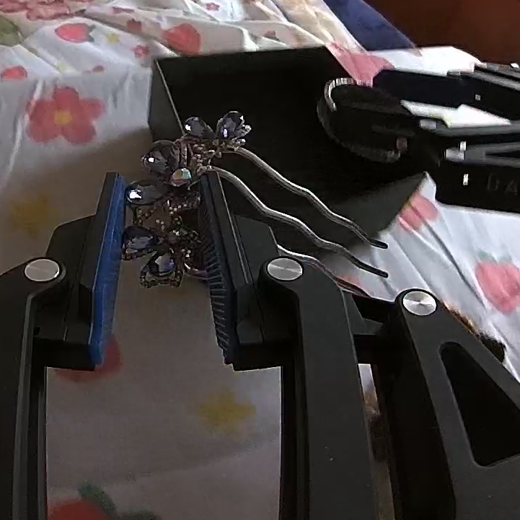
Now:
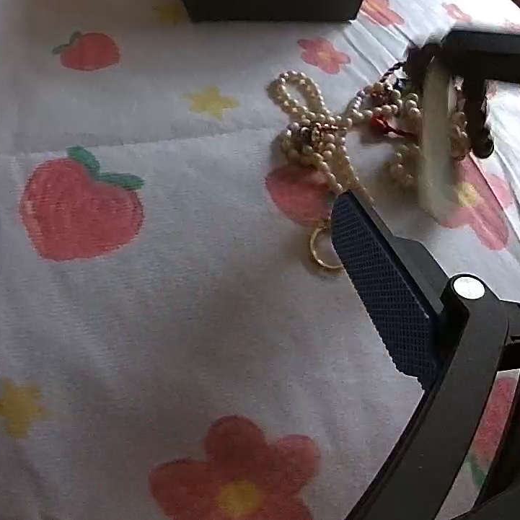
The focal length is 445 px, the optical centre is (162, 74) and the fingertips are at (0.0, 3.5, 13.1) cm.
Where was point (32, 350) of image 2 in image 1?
out of view
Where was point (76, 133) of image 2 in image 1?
[84, 469]
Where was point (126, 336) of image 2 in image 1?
out of view
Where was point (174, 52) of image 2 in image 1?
[182, 343]
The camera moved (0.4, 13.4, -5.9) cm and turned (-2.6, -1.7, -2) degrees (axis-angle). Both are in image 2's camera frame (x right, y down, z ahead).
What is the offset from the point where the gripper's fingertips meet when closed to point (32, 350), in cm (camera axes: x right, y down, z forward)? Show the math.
In image 1: out of view, so can't triangulate
Depth by eye ~ 12.2 cm
Right of the camera ~ -4.3 cm
Down from the camera ~ 9.2 cm
Offset = (right, down, depth) - fingertips = (-4.3, 9.2, 12.2) - (0.0, 3.5, 13.1) = (-4.3, 5.7, -0.9) cm
Between the fingers? no
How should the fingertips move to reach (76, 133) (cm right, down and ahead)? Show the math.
In image 1: (84, 469)
Lens distortion: too large to triangulate
Depth by eye ~ 19.9 cm
Right of the camera = (x - centre x) * depth / focal length = (76 - 162) * 19.9 / 445 = -3.8 cm
Down from the camera = (y - centre y) * depth / focal length = (133 - 74) * 19.9 / 445 = 2.6 cm
Offset = (right, down, depth) - fingertips = (-3.8, 2.6, 19.9) - (0.0, 3.5, 13.1) = (-3.8, -0.9, 6.8) cm
Between the fingers? no
